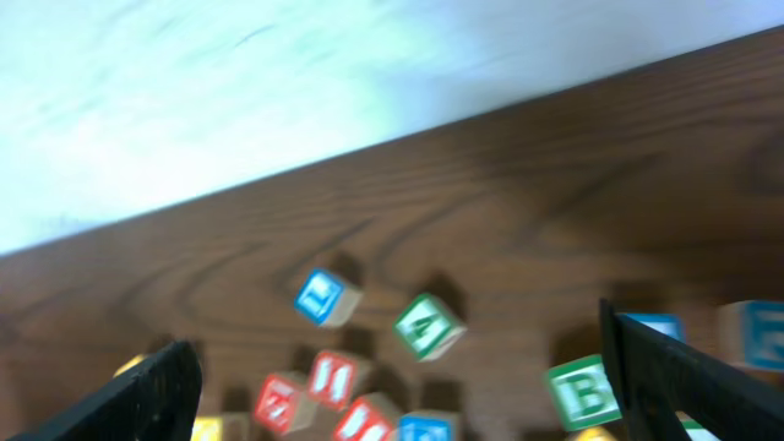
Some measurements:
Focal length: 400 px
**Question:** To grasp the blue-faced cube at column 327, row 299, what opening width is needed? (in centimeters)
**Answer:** 4.2 centimeters

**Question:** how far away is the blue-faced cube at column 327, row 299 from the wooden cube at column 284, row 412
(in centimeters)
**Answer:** 7.9 centimeters

